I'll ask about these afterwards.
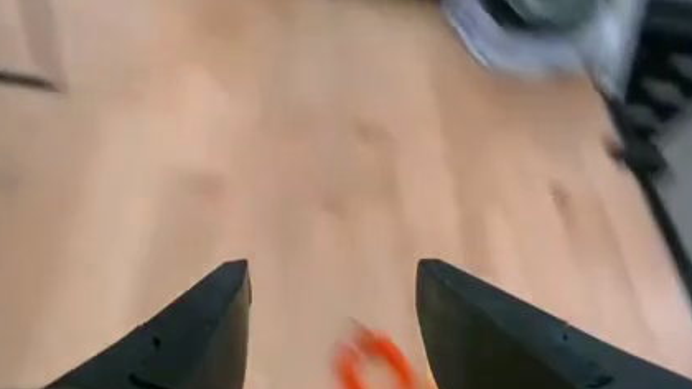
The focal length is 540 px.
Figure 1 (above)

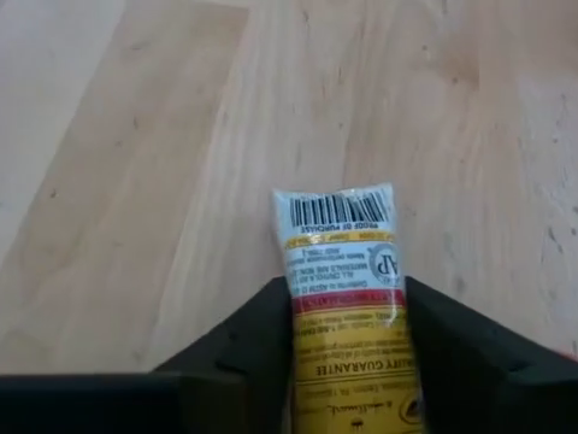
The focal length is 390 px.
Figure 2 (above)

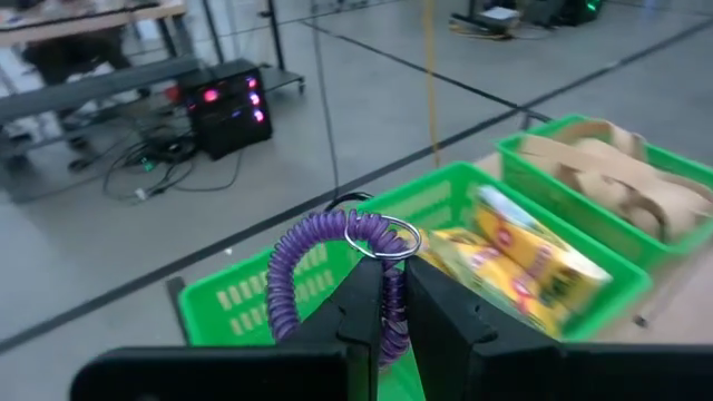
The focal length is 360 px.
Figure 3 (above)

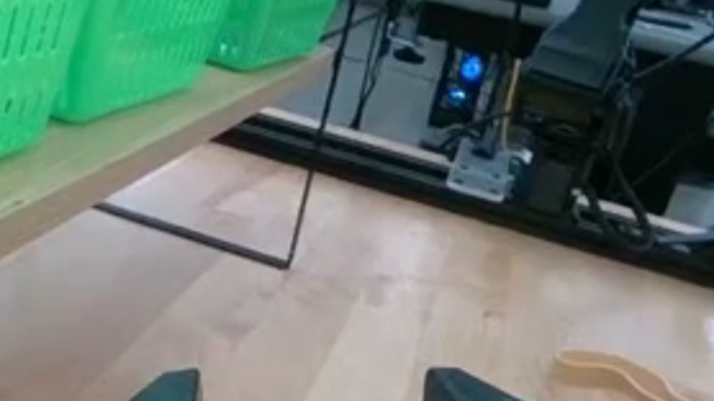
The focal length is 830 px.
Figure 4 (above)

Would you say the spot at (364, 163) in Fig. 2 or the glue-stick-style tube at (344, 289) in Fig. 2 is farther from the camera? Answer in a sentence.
I think the spot at (364, 163) in Fig. 2.
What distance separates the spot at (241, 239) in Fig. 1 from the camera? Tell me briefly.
Roughly 14.5 inches.
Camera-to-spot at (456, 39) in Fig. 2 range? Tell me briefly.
Approximately 6.1 inches.
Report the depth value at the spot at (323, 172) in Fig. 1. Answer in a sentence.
Its depth is about 16.7 inches.
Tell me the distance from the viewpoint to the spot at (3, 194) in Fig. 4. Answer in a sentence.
The spot at (3, 194) in Fig. 4 sits about 7.7 inches away.
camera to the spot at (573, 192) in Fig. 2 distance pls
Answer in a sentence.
The depth is 4.9 inches.
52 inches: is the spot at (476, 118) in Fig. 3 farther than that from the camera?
yep
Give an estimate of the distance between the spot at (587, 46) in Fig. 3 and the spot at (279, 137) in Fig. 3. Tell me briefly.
About 120.9 inches apart.
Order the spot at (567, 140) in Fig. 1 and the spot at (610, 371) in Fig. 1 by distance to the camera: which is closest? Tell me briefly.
the spot at (610, 371) in Fig. 1
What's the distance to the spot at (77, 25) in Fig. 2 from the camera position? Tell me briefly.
6.0 inches from the camera.
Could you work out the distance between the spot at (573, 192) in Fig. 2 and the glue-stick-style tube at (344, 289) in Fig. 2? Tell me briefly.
Best guess: 3.7 inches.
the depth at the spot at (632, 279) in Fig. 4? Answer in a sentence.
I'd say 26.3 inches.
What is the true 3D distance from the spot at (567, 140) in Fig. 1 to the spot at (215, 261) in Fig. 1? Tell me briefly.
approx 14.0 inches
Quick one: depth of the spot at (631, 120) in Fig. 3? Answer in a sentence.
That's 90.2 inches.
